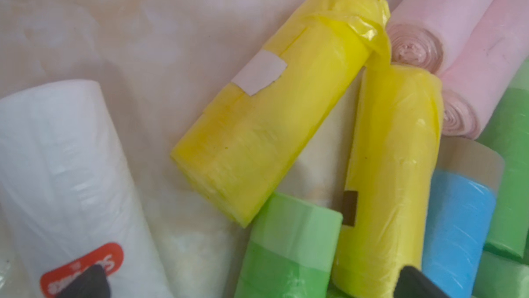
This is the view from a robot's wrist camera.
Prompt: side-to-side offset of the red label near (x=109, y=255) from fingertips
Tell me briefly.
Response: 5.0 cm to the left, roughly.

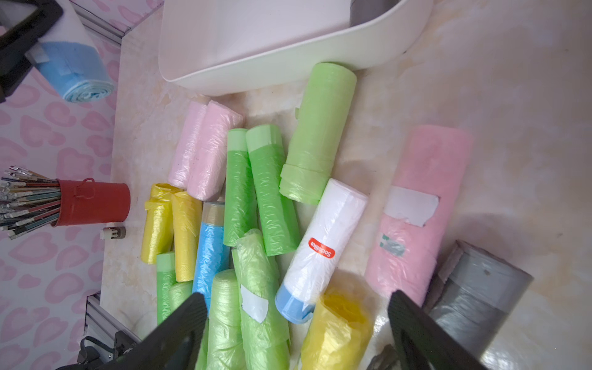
Prompt: side-to-side offset of the pink roll near (x=436, y=152) from fingertips
Tell me briefly.
Response: 10.4 cm to the right, roughly.

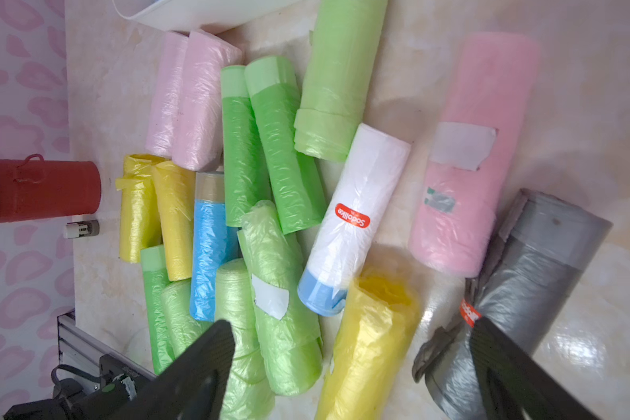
Prompt: side-to-side offset of the pink roll near (x=484, y=110) from fingertips
Tell me briefly.
Response: 7.5 cm to the right, roughly.

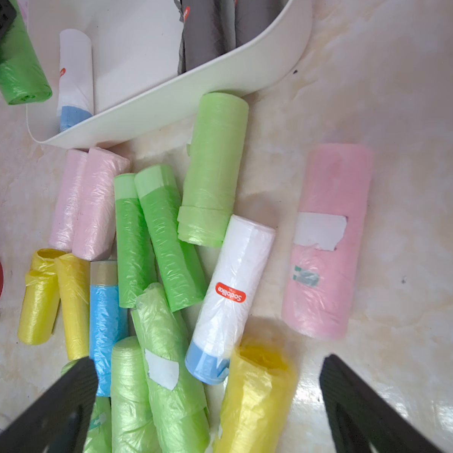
Prompt: side-to-side offset of the pink roll near (x=332, y=210) from fingertips
Tell me briefly.
Response: 8.9 cm to the right, roughly.

